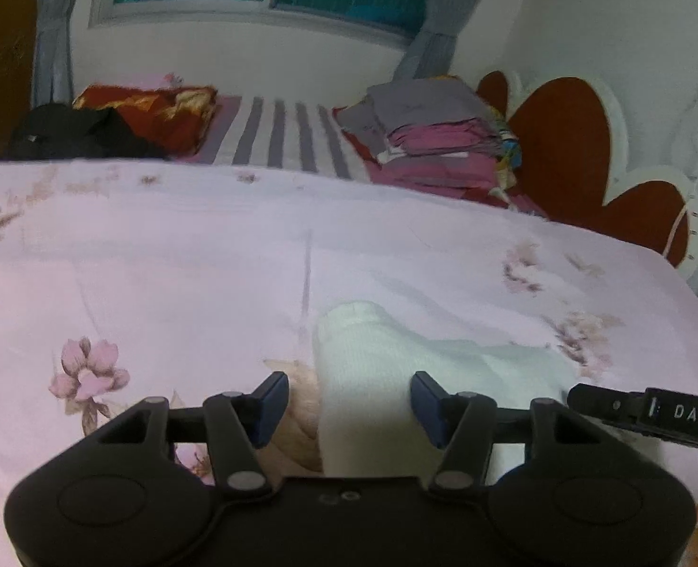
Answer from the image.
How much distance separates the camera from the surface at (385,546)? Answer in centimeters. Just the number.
4.3
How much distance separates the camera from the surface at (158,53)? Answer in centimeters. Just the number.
121.4
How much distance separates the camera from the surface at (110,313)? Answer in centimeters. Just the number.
18.5
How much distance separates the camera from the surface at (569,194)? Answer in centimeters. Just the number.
105.0
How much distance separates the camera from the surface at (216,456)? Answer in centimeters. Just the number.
6.7
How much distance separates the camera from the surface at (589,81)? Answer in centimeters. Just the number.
89.7
